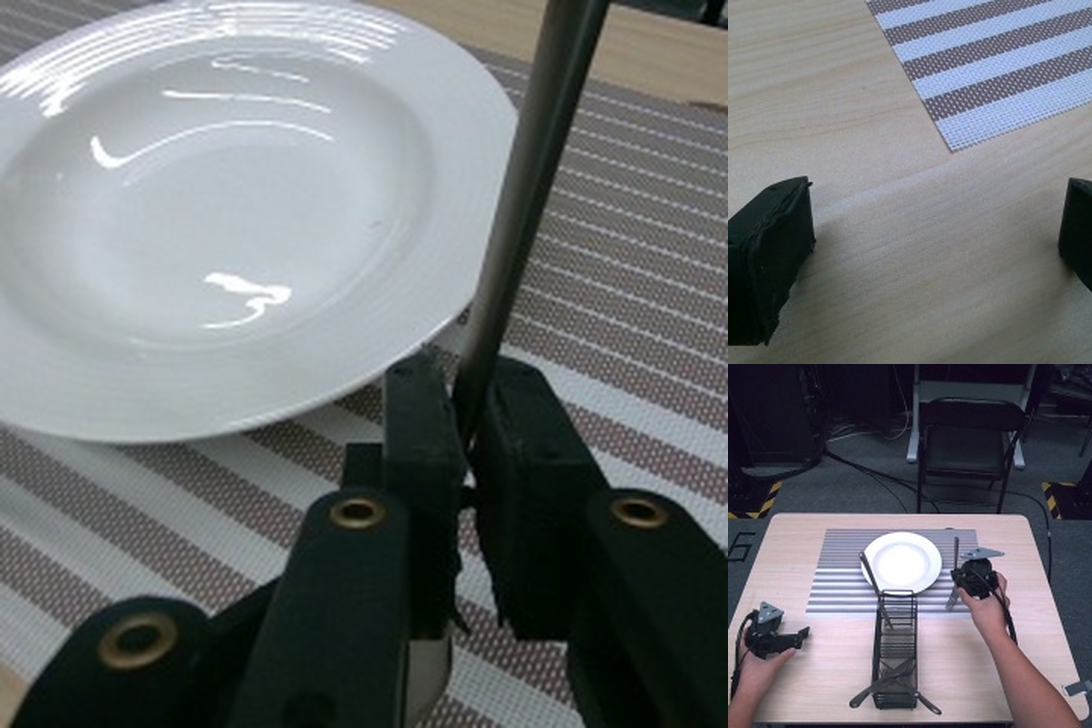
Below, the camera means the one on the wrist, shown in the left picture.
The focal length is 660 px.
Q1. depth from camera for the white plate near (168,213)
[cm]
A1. 25.0 centimeters

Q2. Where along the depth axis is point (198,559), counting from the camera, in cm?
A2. 18.2 centimeters

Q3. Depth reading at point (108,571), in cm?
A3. 18.3 centimeters

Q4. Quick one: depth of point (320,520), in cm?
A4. 6.8 centimeters

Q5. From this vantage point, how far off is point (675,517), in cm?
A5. 6.6 centimeters

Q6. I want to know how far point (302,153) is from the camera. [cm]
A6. 26.2 centimeters

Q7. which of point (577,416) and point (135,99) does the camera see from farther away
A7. point (135,99)

